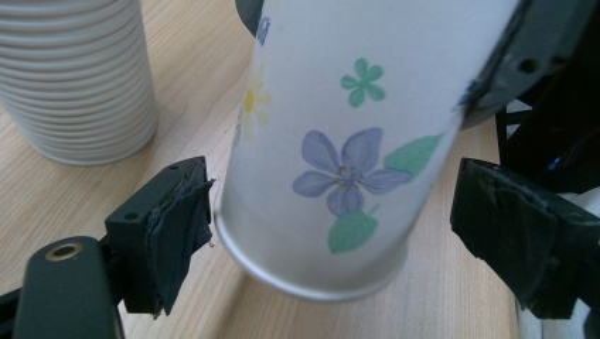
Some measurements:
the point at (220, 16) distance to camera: 28.4 centimeters
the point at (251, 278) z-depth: 16.6 centimeters
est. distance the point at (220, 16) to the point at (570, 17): 27.9 centimeters
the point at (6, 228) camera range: 14.9 centimeters
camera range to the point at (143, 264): 6.2 centimeters
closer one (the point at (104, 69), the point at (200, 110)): the point at (104, 69)
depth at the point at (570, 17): 6.5 centimeters
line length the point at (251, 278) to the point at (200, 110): 12.3 centimeters
